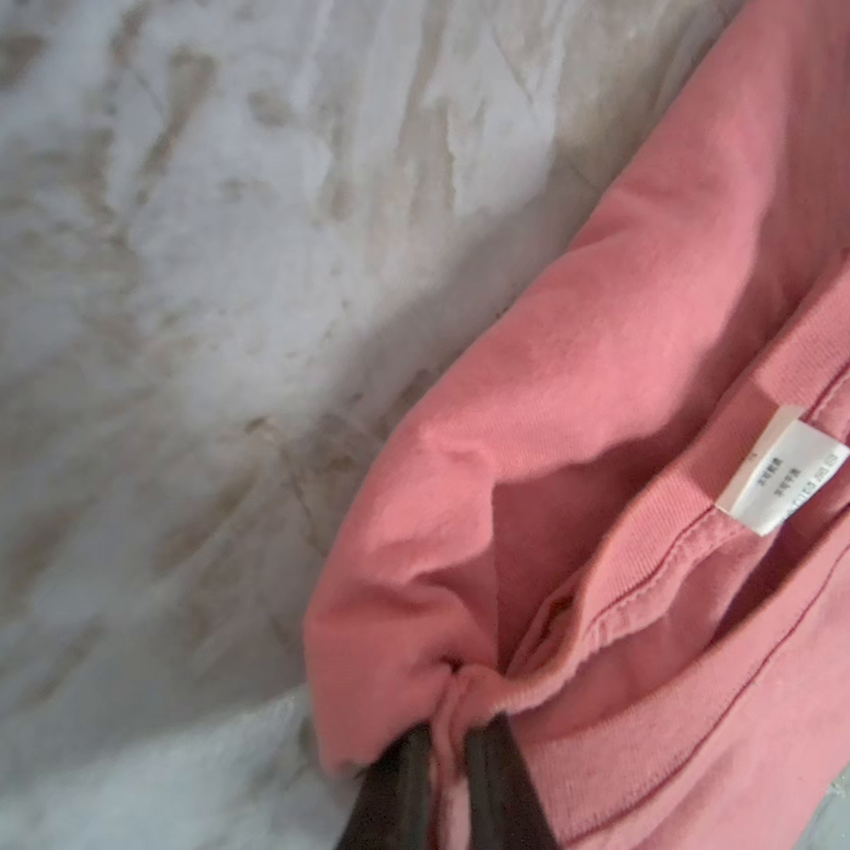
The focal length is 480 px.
How far sideways must you move the gripper to be aligned with the sticker at pixel 792,462 (inches)?
Answer: Right by 3.0 inches.
What is the up/down distance the TCP must travel in the tool frame to align with the sticker at pixel 792,462 (inches)?
Answer: Up by 1.4 inches.
After going 0.6 inches forward, am I still short of the sticker at pixel 792,462?
Answer: Yes.
